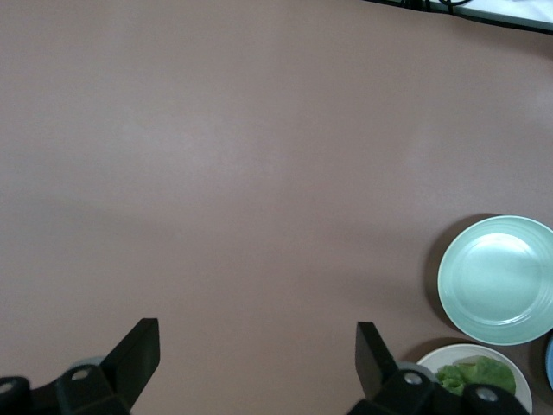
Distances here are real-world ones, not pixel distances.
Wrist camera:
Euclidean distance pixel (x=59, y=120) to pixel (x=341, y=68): 47 centimetres.
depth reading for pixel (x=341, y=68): 52 centimetres.
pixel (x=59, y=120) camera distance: 55 centimetres.
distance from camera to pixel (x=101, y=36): 54 centimetres.
